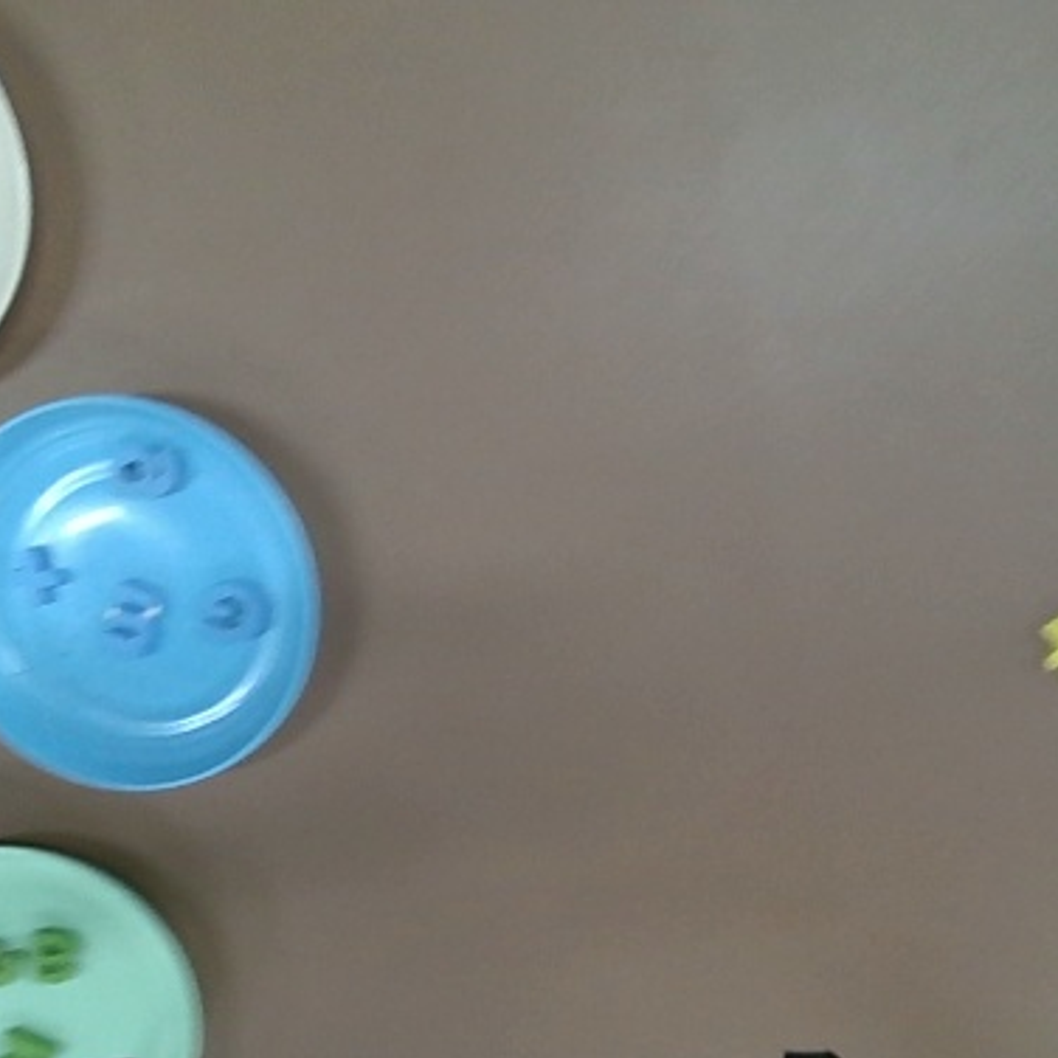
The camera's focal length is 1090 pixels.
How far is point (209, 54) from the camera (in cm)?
49.7
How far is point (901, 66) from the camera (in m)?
0.48
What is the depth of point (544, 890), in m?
0.60
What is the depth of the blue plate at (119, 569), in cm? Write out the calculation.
Real span ≈ 19.6 cm
Edge pixels: (30, 411), (210, 771)
Span in the image = √((210 − 30)² + (771 − 411)²) = 402 px
Depth = focal length × real span ÷ span in the image = 1090 × 19.6 ÷ 402 = 53.1 cm
